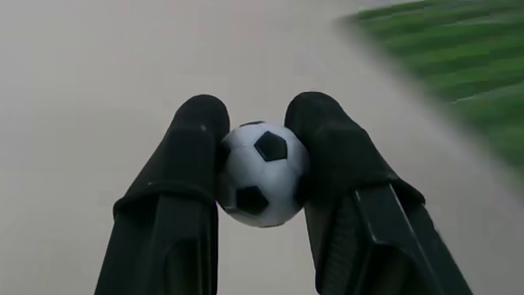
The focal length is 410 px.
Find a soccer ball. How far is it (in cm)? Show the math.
Pixel: (263, 168)
Endpoints: (257, 225), (268, 124)
Apparent span = √((268 − 257)² + (225 − 124)²) = 102 px
Actual span ≈ 2.0 cm
Depth = focal length × actual span / apparent span = 410 × 2.0 / 102 = 8.0 cm
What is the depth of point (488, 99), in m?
0.202
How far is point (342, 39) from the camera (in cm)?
24.8
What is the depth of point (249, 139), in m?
0.078
